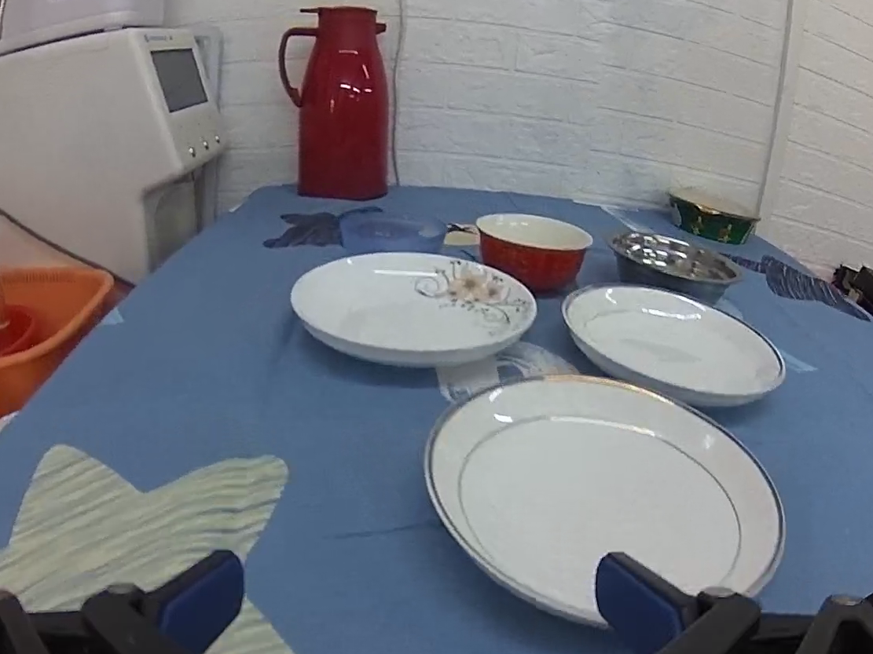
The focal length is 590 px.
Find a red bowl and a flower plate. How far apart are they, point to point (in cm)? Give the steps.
Red bowl: at (533, 250), depth ≈ 47.7 cm
Flower plate: at (412, 307), depth ≈ 46.9 cm
Gap in the image plane ≈ 11.4 cm
Depth gap = 47.7 − 46.9 = 0.8 cm
Distance = √(gap in the image plane² + depth gap²) = √(11.4² + 0.8²) = 11.4 cm
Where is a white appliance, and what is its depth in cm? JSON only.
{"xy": [71, 129], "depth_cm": 60.9}
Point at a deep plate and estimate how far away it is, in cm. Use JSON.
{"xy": [674, 344], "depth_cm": 44.7}
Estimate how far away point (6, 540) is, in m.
0.231
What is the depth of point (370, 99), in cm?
75.5
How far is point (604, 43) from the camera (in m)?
0.780
